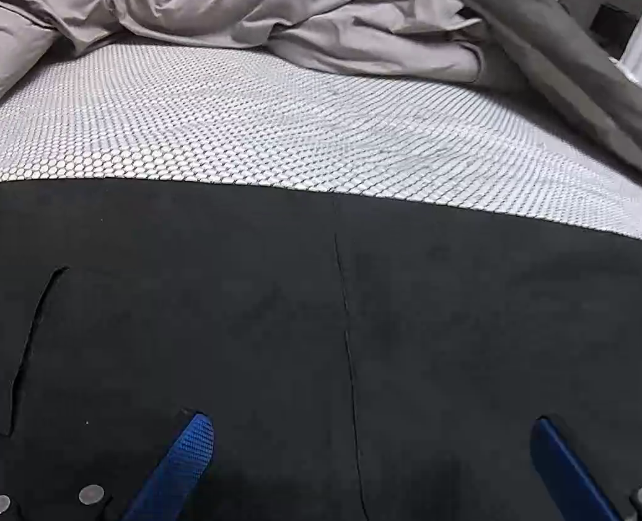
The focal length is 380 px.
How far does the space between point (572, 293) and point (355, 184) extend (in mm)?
207

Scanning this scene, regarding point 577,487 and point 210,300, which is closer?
point 577,487

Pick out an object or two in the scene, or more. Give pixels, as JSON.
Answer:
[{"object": "black pants", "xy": [318, 348]}, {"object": "rumpled beige sheet", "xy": [183, 0]}, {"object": "bed", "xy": [282, 126]}, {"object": "rolled grey blanket", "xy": [566, 74]}]

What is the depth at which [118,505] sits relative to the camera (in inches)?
2.39

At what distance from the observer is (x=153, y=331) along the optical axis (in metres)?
0.178

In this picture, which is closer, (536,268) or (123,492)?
(123,492)

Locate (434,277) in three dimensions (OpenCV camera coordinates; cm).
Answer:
(7.1, 1.0, 23.1)

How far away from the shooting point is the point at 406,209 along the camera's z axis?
27.6 centimetres

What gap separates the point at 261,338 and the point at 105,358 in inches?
3.20

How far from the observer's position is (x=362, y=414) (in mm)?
161

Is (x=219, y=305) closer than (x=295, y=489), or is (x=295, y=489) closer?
(x=295, y=489)

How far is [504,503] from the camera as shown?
0.435ft

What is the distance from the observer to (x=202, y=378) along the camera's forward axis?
0.164 m

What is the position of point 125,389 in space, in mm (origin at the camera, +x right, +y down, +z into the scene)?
(-92, 56, 153)

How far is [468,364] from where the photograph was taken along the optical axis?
0.615ft

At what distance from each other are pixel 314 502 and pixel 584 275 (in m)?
0.263

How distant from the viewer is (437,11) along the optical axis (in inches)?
20.22

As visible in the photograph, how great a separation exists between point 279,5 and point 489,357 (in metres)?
0.602
